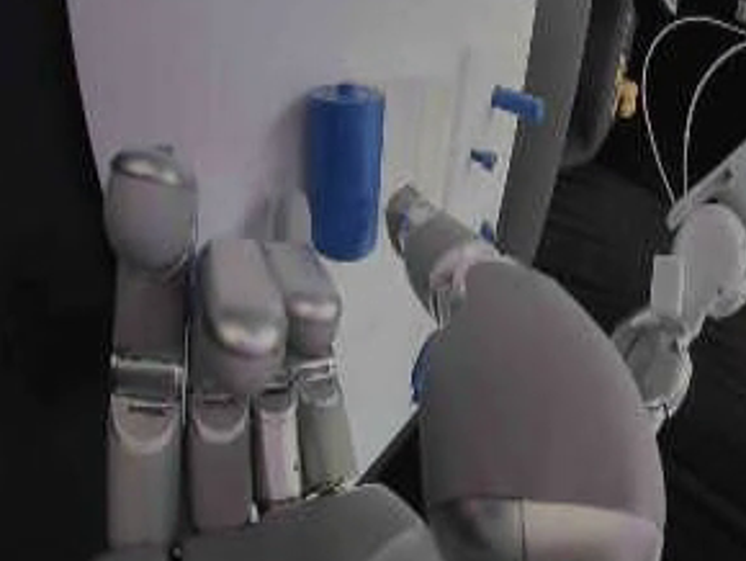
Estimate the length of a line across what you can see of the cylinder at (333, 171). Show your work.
Actual size ≈ 3.2 cm
Edge pixels: (306, 170), (383, 174)
Size in pixels = √((383 - 306)² + (174 - 170)²) = 77 px
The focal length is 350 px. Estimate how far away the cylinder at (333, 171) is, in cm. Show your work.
Depth = focal length × actual size / size in pixels = 350 × 3.2 / 77 = 14.5 cm
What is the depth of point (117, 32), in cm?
7.8
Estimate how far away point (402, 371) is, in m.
0.34
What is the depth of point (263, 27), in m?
0.11
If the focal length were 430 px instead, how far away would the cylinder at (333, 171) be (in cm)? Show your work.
Depth = focal length × actual size / size in pixels = 430 × 3.2 / 77 = 17.9 cm
